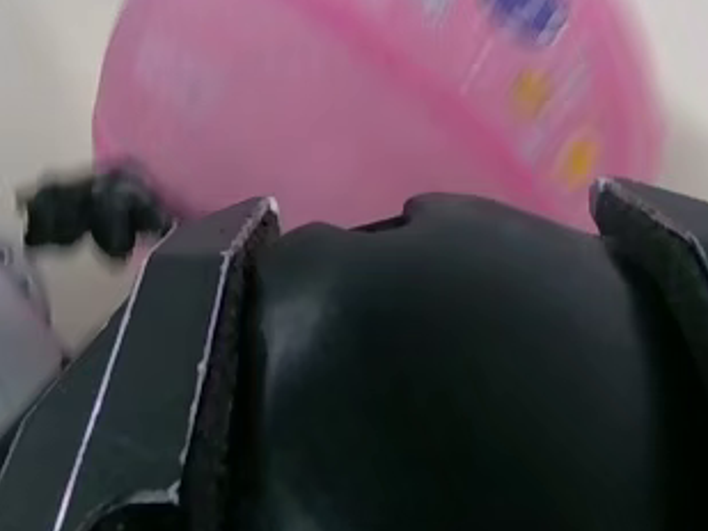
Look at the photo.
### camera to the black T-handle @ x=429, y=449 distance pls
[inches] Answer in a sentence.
In camera coordinates, the black T-handle @ x=429, y=449 has a depth of 2.6in.

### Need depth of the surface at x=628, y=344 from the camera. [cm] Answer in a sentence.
The distance between the lens and the surface at x=628, y=344 is 7.1cm.

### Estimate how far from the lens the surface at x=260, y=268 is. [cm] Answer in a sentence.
The surface at x=260, y=268 has a depth from the camera of 8.0cm.

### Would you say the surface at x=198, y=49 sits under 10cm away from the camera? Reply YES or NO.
NO

